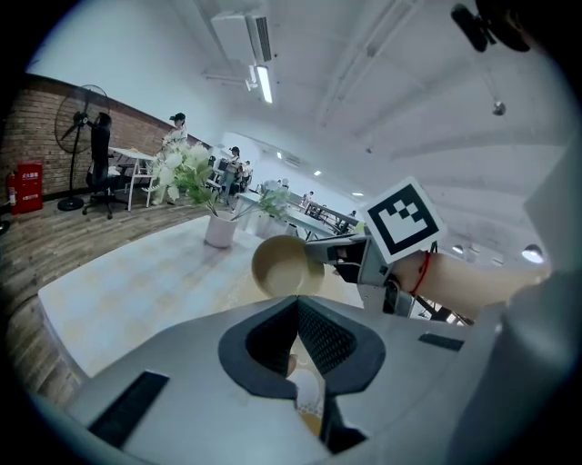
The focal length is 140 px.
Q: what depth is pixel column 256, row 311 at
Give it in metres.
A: 0.08
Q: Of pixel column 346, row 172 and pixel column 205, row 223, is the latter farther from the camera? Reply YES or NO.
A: NO
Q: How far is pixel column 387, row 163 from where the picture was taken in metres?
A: 3.37
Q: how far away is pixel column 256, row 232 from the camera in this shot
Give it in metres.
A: 2.72
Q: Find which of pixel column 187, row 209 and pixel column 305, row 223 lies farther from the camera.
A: pixel column 187, row 209
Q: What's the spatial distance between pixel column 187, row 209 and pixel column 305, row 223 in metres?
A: 2.27
